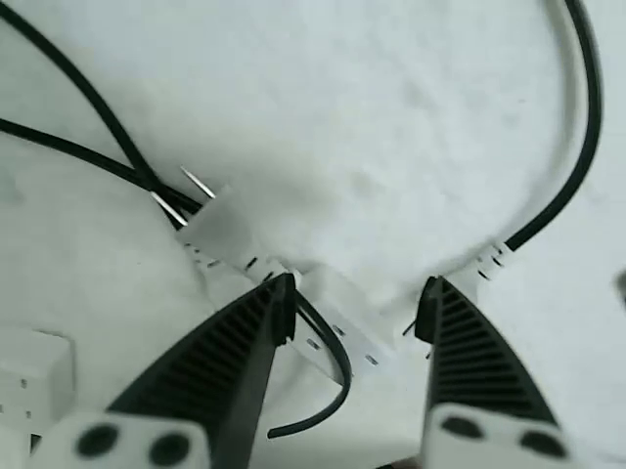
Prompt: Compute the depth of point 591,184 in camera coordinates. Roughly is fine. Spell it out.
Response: sixteen centimetres

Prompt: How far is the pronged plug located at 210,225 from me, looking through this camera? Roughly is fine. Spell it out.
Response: sixteen centimetres

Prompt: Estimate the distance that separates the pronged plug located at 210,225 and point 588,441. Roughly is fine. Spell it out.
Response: twenty-five centimetres

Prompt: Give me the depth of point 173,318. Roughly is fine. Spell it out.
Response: twenty centimetres

